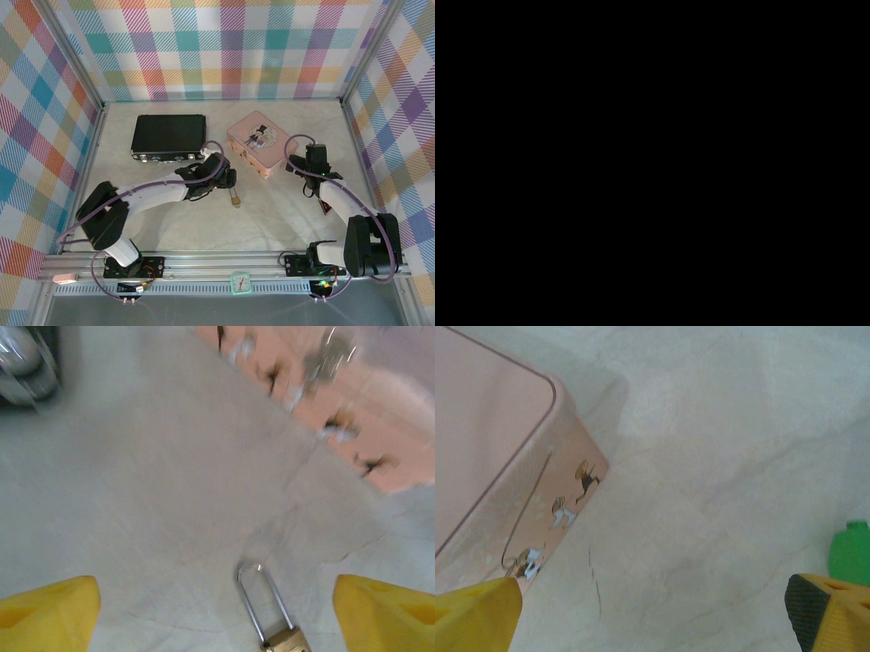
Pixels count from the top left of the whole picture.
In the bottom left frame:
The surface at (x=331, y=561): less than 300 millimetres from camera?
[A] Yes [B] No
A
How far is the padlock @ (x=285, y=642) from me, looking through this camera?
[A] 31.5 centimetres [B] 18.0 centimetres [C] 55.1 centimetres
B
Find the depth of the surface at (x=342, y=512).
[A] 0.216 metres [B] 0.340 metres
A
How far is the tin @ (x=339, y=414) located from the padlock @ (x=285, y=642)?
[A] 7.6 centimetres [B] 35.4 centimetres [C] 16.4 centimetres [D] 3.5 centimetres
C
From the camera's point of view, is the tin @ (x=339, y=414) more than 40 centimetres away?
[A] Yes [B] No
B
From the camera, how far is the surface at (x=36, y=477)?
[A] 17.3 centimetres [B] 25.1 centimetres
A
